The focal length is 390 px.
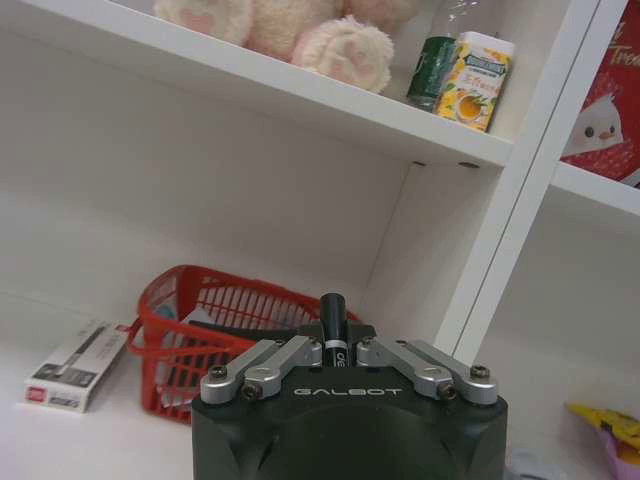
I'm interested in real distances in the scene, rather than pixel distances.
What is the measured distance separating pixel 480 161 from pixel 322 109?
12.5 centimetres

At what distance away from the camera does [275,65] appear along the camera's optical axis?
0.260m

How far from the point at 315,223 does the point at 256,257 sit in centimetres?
9.3

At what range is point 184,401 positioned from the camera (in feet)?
1.276

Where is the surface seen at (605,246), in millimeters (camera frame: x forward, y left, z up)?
(562, -420, -5)

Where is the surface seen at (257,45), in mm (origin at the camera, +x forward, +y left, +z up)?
(354, 53, 180)

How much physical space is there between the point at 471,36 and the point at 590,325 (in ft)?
1.634

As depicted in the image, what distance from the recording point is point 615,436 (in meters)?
0.530

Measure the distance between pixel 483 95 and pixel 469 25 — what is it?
8.8 centimetres

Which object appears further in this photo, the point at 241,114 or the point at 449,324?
the point at 241,114

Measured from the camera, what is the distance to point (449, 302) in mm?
308

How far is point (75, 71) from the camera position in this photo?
473mm

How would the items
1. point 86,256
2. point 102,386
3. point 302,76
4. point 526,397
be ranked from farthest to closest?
1. point 526,397
2. point 86,256
3. point 102,386
4. point 302,76

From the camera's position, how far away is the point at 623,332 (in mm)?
594

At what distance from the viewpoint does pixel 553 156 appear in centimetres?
28.5

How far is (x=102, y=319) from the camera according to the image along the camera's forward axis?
0.540 metres

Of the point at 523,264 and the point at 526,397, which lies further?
the point at 526,397
